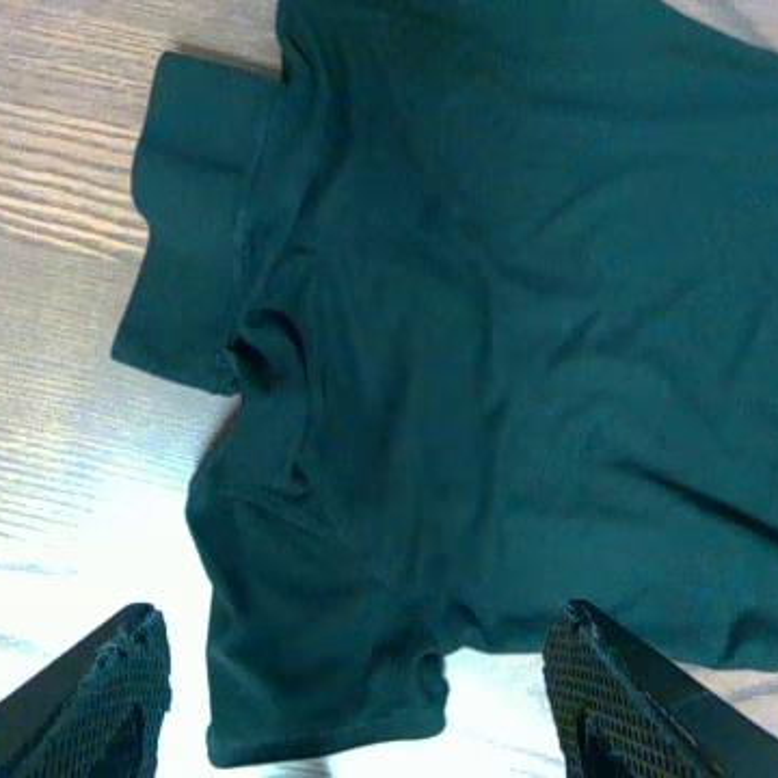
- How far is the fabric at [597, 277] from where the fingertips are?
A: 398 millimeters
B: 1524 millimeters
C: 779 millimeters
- A
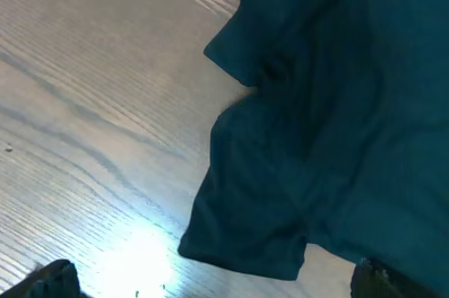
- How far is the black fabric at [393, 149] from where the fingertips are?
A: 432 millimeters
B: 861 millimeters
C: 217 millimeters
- A
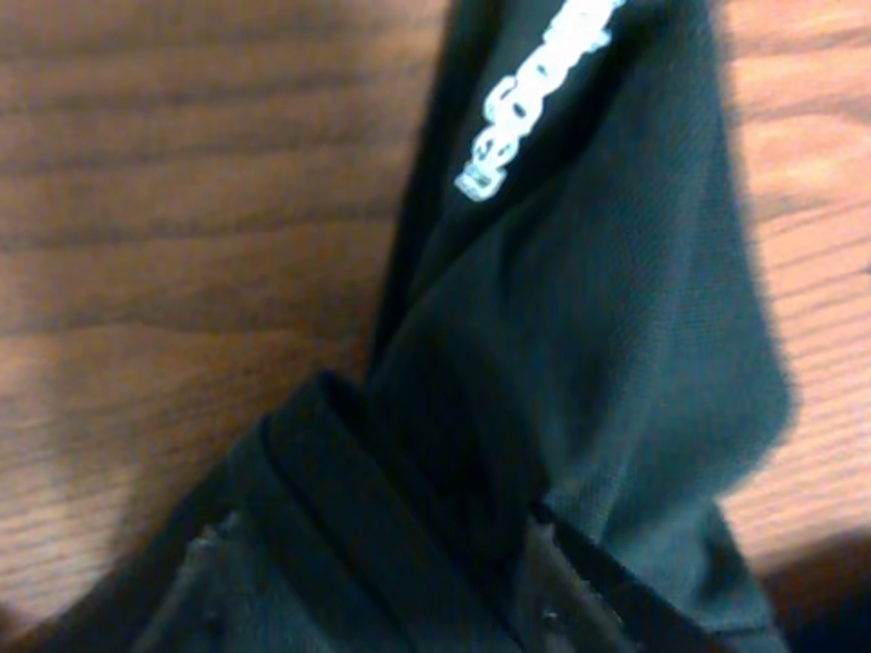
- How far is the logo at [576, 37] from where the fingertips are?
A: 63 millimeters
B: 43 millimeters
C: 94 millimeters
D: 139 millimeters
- C
